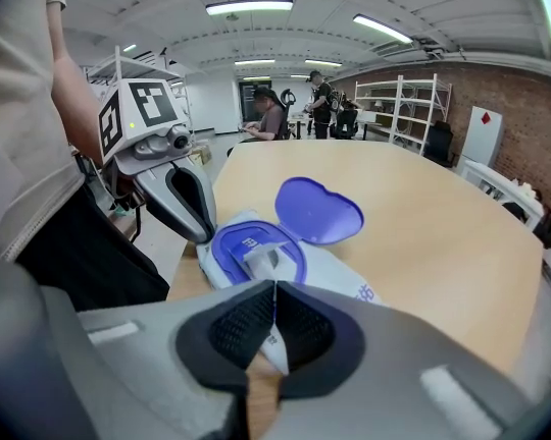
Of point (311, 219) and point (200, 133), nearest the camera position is point (311, 219).
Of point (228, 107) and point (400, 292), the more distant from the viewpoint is point (228, 107).
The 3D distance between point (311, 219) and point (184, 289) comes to 18.5cm.
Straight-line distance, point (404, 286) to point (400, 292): 1.2cm.
